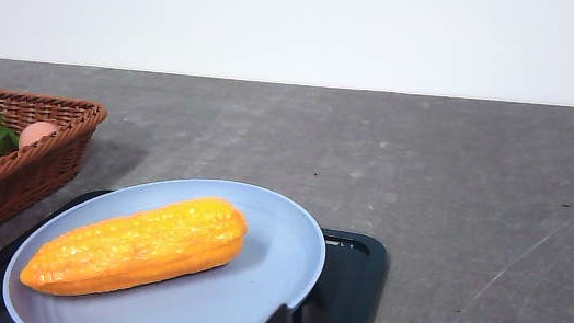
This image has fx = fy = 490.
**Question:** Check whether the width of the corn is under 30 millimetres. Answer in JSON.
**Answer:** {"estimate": false}

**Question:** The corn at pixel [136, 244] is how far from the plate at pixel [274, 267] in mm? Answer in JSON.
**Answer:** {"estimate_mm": 93}

